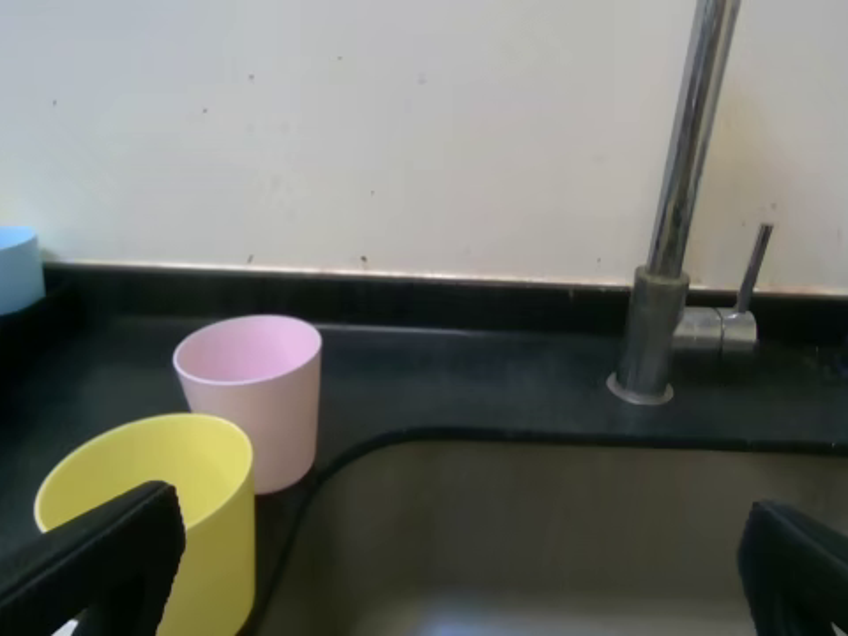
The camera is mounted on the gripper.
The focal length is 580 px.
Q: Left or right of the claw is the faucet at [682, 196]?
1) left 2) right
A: 2) right
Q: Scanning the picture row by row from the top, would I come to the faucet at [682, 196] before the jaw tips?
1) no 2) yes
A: 2) yes
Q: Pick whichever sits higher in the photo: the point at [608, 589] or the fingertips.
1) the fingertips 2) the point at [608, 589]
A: 1) the fingertips
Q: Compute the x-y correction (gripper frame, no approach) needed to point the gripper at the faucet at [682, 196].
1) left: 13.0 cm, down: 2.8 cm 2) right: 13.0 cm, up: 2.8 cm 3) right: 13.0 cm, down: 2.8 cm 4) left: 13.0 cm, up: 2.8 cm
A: 3) right: 13.0 cm, down: 2.8 cm
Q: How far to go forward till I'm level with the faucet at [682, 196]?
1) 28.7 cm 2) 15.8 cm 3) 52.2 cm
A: 1) 28.7 cm
